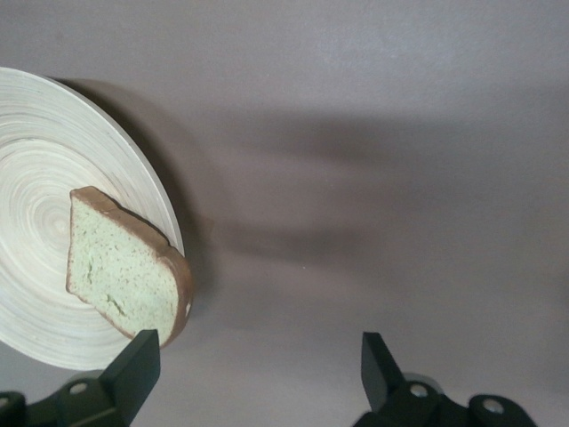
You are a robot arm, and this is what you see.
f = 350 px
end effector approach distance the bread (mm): 139
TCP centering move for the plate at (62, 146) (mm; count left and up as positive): 190, 104
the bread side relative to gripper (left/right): left
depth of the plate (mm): 308
